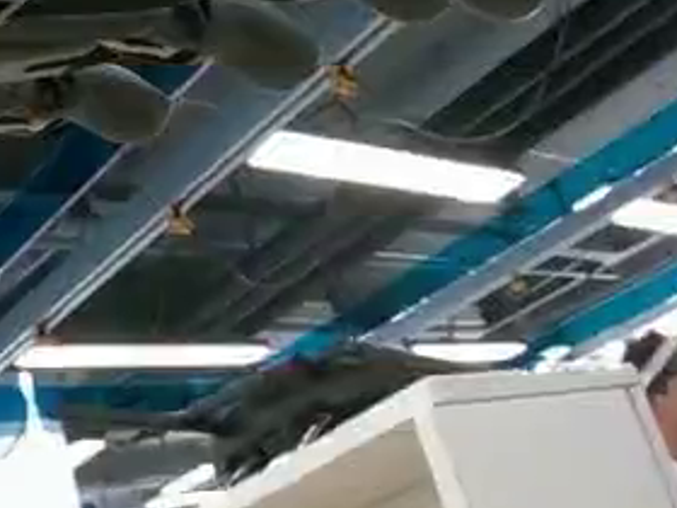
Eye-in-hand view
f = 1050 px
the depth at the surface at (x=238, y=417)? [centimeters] 72.4 centimeters.
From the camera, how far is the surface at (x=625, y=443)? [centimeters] 62.5 centimeters.
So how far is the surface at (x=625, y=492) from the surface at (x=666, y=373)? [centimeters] 159.0 centimeters.
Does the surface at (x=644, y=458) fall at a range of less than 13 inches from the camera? No.
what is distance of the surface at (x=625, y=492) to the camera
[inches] 23.8 inches.
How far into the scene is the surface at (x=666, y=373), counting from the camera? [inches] 83.1 inches.
